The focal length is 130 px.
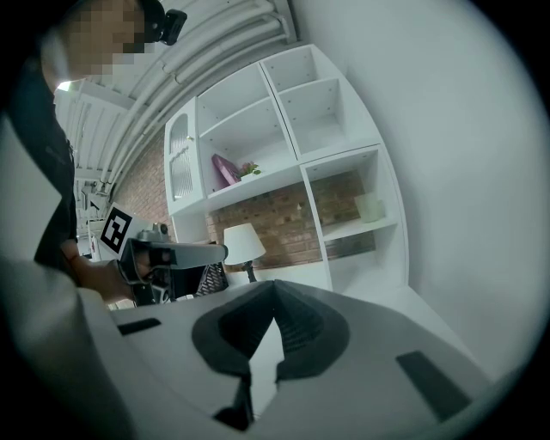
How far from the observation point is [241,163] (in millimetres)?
717

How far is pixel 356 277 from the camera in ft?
1.617

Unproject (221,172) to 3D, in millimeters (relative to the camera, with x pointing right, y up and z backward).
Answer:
(-288, 249, -640)

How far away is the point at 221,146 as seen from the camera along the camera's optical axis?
648 millimetres

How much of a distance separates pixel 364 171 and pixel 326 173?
6.68 inches

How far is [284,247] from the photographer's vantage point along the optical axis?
0.759 meters

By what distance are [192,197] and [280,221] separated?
0.476 meters

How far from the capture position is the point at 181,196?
0.564 meters

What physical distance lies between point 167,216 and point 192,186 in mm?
861

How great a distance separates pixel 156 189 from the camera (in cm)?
110.9

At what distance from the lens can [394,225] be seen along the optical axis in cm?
35.1

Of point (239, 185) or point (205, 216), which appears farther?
point (205, 216)

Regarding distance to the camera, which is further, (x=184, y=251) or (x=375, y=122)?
(x=375, y=122)

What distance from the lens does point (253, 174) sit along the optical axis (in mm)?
590

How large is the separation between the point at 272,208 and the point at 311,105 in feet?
1.895

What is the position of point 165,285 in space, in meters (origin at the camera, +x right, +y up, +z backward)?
(-0.157, -0.096, -0.141)

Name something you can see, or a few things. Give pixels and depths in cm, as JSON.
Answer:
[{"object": "cup", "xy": [371, 207], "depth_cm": 37.8}]

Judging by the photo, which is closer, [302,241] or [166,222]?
[302,241]
